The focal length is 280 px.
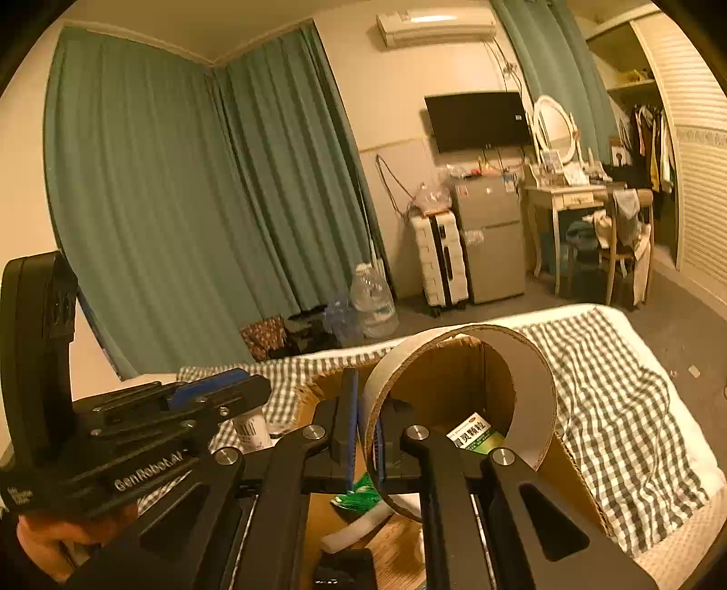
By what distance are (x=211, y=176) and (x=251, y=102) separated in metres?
0.74

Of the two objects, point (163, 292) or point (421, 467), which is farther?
point (163, 292)

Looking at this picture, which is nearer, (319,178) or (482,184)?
(482,184)

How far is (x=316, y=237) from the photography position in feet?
6.87

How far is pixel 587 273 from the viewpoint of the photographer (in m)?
1.45

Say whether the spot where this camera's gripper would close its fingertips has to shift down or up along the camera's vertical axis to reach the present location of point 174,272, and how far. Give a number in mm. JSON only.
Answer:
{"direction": "up", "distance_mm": 195}

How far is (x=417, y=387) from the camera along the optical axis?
1.062 feet

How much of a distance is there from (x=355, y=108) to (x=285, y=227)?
41.39 inches

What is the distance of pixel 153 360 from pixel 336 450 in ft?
4.16

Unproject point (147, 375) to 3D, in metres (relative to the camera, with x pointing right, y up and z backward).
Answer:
(-0.745, -0.244, -0.740)

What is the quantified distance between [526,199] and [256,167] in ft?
6.61

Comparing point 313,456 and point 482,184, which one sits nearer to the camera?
point 313,456

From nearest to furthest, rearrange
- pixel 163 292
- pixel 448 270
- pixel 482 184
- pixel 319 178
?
1. pixel 163 292
2. pixel 482 184
3. pixel 448 270
4. pixel 319 178

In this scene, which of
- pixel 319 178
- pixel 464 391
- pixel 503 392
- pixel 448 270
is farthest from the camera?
pixel 319 178

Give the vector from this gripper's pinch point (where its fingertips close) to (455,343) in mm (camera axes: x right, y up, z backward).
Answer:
(100, -6, -166)

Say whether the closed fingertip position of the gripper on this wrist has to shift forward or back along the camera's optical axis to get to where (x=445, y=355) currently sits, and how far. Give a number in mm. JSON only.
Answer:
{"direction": "forward", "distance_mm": 173}

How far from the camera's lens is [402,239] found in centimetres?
198.4

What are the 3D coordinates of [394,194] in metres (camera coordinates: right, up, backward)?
(0.218, 0.769, -1.856)

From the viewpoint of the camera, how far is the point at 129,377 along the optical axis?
773 millimetres

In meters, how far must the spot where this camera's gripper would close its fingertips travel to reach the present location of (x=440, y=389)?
0.23

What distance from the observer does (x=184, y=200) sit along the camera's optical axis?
1271mm

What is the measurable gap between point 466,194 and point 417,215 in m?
0.35

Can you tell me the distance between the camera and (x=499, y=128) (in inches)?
57.96

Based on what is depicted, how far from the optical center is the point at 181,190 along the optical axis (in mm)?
1245

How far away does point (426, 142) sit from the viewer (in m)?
1.66

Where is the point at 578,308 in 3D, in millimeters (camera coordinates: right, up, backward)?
(451, -8, -461)

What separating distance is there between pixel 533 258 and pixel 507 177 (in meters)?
0.72
